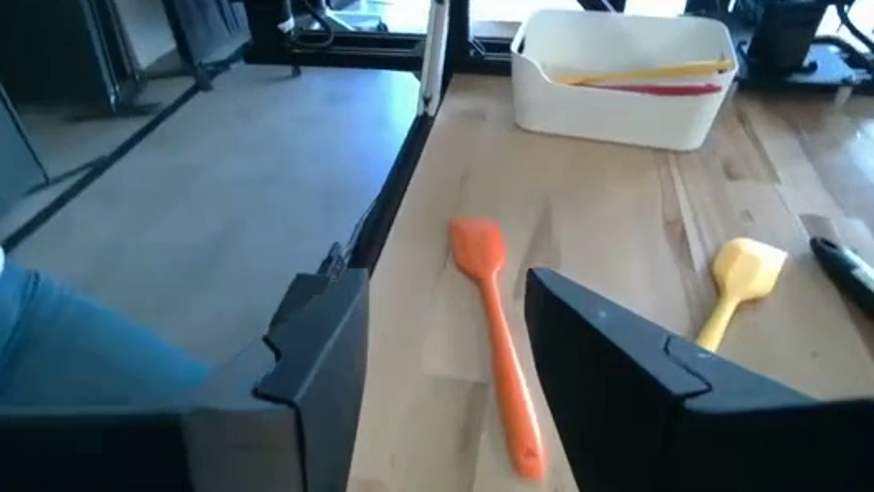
> What sign is the yellow handle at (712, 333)'s horizontal offset from centre if leftward counts as positive, positive or negative?
Negative.
> To hold on to the yellow handle for as long as possible while panning, which way should the camera go, left or right?
Right.
